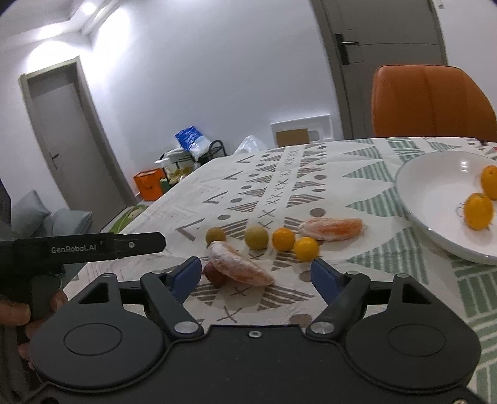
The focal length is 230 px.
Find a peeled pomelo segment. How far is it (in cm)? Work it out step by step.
Location: (326, 229)
Opposite edges: (330, 241), (331, 218)
Span in pixels = √((331 − 330)² + (241 − 218)²) = 23 px
Physical span ≈ 2.3 cm
Depth = focal length × physical span / span in pixels = 230 × 2.3 / 23 = 23.0 cm
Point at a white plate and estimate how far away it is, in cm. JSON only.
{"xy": [434, 184], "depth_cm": 22.9}
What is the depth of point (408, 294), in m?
0.073
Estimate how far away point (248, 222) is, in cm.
29.1
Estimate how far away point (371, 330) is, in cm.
5.1
